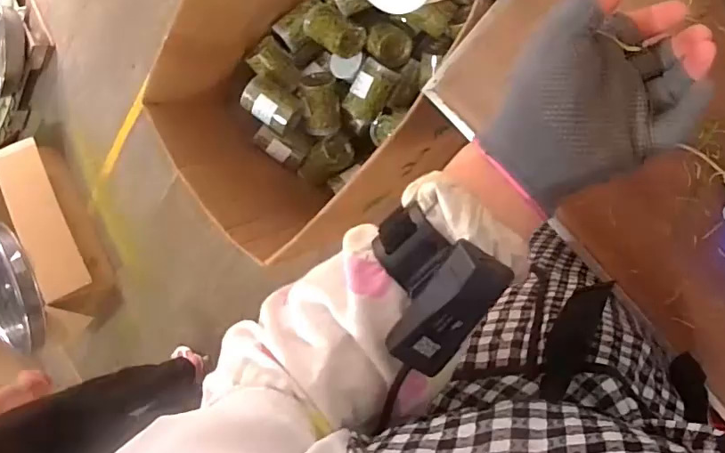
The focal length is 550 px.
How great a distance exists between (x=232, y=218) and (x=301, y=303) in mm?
784

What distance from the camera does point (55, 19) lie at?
7.162 feet

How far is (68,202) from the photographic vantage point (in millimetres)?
2358

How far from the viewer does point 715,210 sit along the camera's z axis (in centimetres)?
41.8

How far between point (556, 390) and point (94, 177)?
7.471ft

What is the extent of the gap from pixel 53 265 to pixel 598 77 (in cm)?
215.6

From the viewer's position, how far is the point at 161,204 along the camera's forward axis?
1968 millimetres

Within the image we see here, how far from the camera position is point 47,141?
2474mm

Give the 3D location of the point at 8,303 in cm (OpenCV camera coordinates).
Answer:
(-166.5, 43.3, 218.9)

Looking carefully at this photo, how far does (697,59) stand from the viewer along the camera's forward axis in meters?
0.262

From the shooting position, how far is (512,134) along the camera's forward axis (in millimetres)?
285

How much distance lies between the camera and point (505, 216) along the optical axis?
0.958ft

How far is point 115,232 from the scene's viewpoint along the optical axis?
215.5cm

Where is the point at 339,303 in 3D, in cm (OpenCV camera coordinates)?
(-1.2, 4.1, 29.1)

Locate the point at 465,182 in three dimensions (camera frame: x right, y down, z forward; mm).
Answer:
(56, -24, 293)
